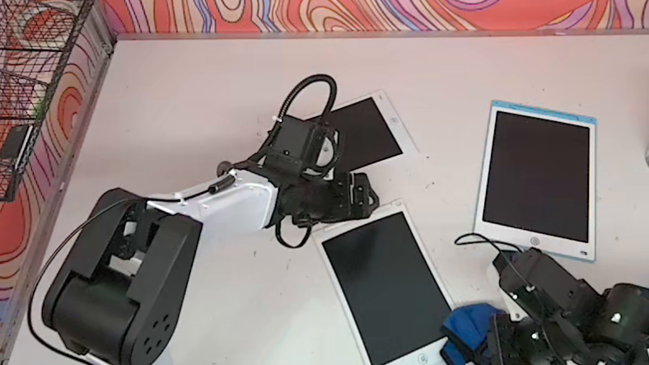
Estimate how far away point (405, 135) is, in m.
1.074
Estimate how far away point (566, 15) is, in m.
1.247
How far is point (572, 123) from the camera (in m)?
1.091
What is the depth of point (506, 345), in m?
0.716
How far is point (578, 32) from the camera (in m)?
1.268
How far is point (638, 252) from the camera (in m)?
0.941
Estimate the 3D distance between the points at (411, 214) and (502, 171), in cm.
17.8
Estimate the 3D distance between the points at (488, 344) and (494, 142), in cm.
37.6
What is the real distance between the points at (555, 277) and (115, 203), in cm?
44.9
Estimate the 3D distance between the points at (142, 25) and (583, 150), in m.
0.902
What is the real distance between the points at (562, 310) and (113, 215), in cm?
45.2
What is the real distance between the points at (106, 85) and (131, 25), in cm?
14.6
